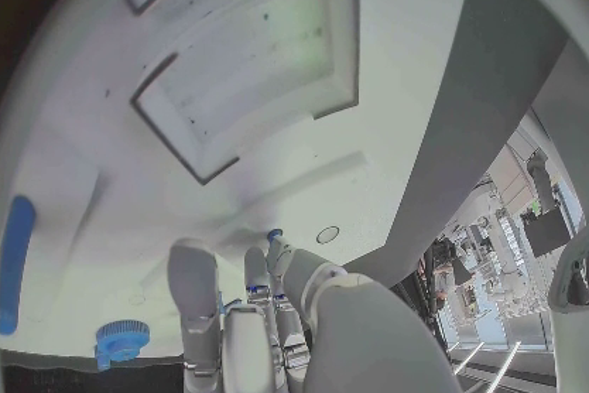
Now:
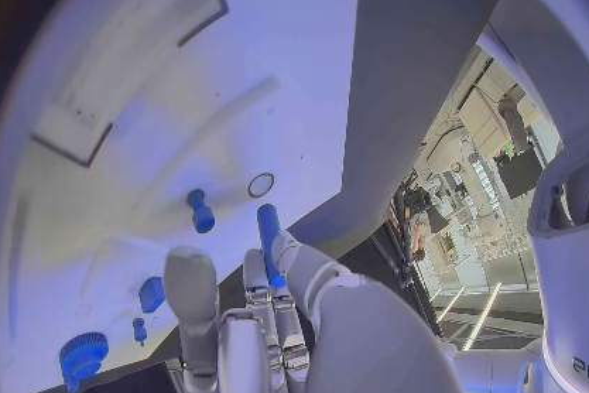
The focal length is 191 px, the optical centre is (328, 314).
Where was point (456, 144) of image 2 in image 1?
[485, 199]
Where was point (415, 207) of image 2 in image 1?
[441, 257]
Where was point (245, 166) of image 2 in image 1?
[320, 217]
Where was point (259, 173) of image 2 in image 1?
[328, 225]
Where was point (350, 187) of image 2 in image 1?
[393, 241]
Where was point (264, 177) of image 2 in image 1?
[332, 229]
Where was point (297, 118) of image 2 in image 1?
[369, 186]
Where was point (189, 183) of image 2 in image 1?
[273, 221]
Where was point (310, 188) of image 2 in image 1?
[362, 241]
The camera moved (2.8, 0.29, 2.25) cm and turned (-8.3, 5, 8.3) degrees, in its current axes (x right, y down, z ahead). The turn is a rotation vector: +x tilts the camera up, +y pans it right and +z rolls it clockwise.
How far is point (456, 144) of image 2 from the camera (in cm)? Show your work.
Match in image 1: (485, 199)
Lens distortion: too large to triangulate
Depth by eye ≈ 176.3 cm
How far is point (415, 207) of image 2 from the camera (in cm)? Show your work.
Match in image 1: (441, 257)
Lens distortion: too large to triangulate
Depth by eye ≈ 249.2 cm
